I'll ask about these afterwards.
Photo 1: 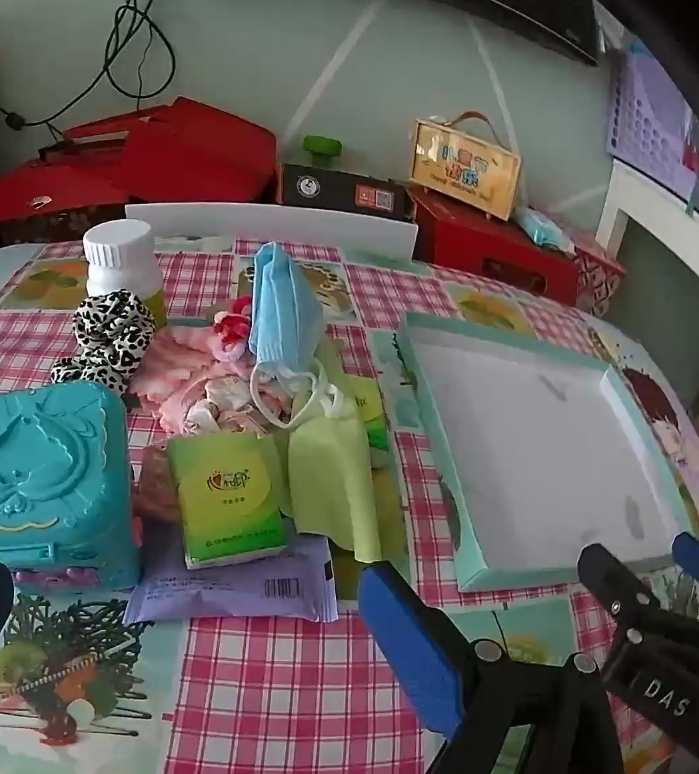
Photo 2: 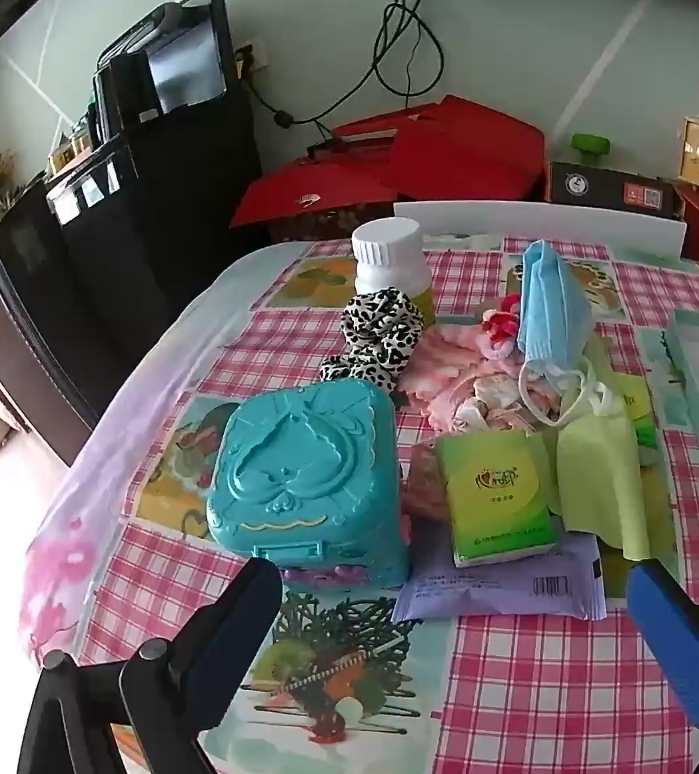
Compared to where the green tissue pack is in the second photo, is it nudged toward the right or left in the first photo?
left
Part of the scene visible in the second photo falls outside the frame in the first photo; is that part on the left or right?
left
